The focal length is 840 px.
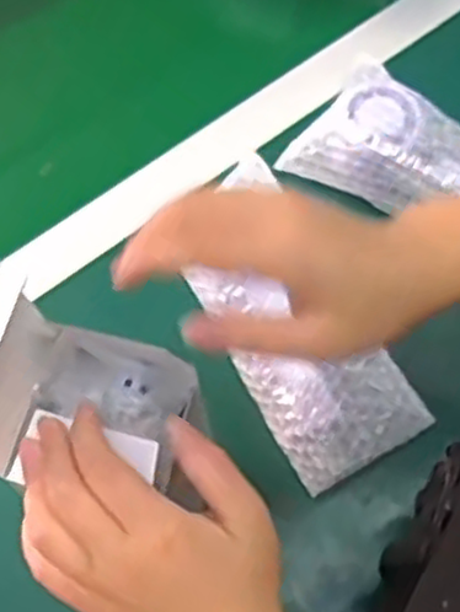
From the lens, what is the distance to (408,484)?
541mm

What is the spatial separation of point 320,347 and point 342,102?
291 mm

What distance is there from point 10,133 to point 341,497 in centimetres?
35.9

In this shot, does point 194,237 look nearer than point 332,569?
Yes

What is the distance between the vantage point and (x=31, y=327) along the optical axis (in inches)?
14.68

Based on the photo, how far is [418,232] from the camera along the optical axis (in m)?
0.35

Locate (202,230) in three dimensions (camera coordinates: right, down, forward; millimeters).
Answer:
(-11, -30, 325)

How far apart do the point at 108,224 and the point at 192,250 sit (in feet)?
0.94

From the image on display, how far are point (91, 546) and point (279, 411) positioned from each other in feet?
0.61

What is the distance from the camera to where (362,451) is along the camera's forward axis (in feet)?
1.59

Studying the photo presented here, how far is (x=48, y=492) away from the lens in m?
0.34

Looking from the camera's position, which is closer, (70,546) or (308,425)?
(70,546)

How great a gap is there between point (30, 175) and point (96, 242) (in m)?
0.09

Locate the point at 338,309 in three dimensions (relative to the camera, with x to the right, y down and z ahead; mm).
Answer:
(42, 1, 328)

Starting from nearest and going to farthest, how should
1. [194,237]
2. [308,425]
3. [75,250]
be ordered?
[194,237] → [308,425] → [75,250]

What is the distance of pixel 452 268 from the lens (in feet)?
1.11

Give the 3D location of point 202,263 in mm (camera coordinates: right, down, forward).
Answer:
(-11, -17, 329)

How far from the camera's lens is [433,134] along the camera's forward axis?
547 mm

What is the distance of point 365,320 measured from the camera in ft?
1.08

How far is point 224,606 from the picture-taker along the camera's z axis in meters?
0.34

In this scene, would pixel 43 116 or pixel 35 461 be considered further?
pixel 43 116

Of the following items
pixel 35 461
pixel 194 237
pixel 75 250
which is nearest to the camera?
pixel 194 237

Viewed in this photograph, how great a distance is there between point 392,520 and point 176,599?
0.23 meters
